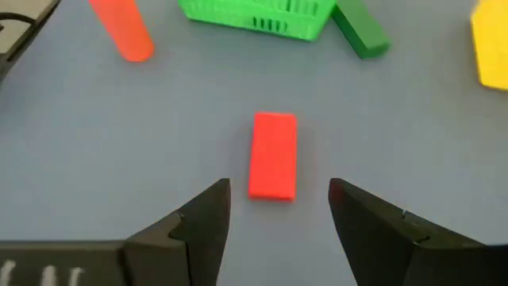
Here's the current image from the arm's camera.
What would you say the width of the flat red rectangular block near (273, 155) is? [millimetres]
30 mm
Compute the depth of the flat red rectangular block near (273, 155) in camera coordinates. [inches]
7 in
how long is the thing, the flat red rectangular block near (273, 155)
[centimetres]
6 cm
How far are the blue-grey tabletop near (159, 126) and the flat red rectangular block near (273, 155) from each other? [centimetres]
9 cm
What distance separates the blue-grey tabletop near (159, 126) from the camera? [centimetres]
20 cm
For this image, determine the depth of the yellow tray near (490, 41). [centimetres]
21 cm
